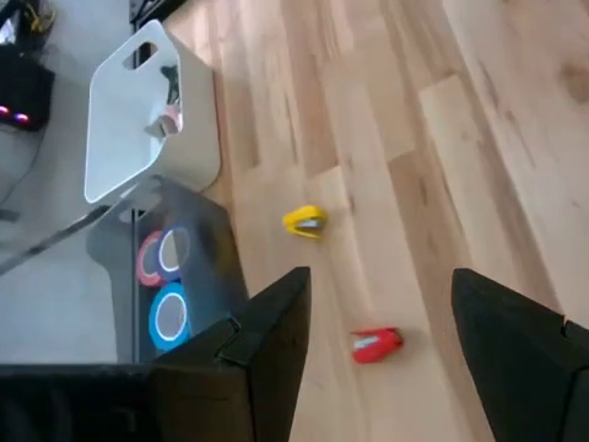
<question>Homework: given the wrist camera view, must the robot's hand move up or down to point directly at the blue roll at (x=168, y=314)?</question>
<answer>Down.</answer>
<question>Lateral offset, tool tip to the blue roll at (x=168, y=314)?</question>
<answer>Left by 17.5 cm.</answer>
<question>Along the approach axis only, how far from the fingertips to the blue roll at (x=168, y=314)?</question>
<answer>21.5 cm.</answer>
